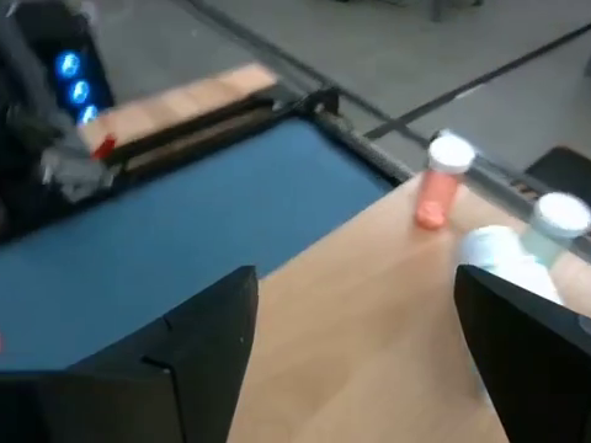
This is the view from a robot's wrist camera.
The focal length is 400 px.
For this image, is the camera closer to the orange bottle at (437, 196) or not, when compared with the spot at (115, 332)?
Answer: yep
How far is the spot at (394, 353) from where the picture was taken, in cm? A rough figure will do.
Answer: 21 centimeters
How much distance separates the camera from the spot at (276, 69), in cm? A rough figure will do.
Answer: 246 centimeters
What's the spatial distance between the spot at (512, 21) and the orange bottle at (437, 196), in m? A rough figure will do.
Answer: 3.53 meters
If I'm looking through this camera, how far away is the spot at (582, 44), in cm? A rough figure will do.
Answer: 269 centimeters
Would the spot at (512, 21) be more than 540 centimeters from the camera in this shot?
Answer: nope
